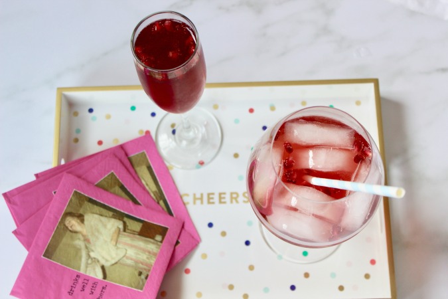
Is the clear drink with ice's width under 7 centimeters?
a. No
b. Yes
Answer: a
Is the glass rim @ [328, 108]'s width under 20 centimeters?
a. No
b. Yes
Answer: b
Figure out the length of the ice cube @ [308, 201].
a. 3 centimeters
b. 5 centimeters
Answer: b
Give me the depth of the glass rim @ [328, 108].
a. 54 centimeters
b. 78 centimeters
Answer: a
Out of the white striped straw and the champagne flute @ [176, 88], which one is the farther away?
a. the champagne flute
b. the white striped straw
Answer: a
